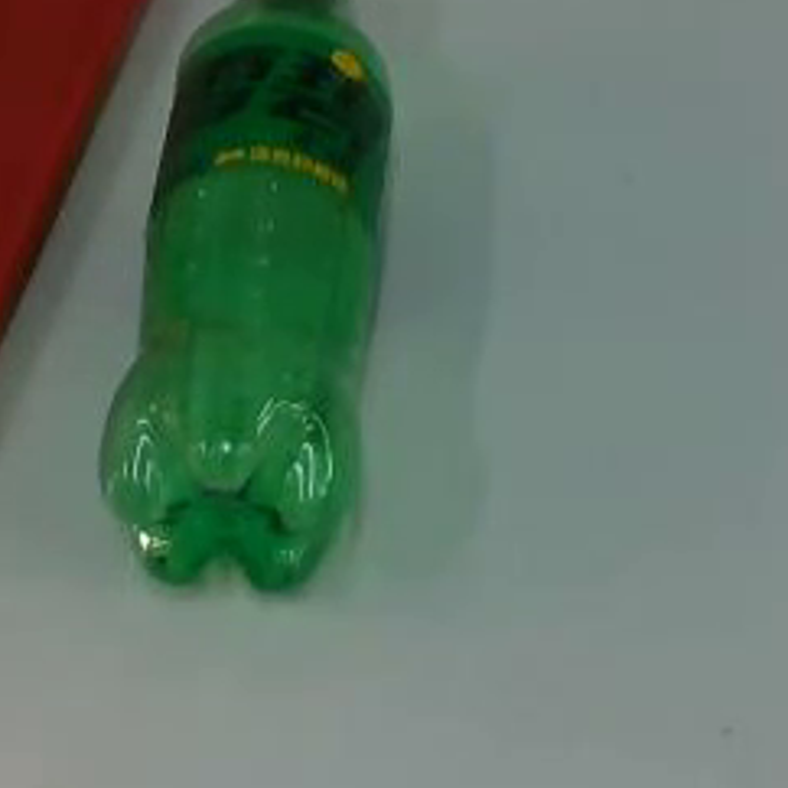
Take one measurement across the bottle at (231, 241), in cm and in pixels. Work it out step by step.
True size ≈ 5.8 cm
Endpoints: (150, 234), (374, 254)
Size in pixels = √((374 - 150)² + (254 - 234)²) = 225 px
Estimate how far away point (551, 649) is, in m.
0.478
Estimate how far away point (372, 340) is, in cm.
54.6
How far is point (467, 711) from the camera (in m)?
0.466
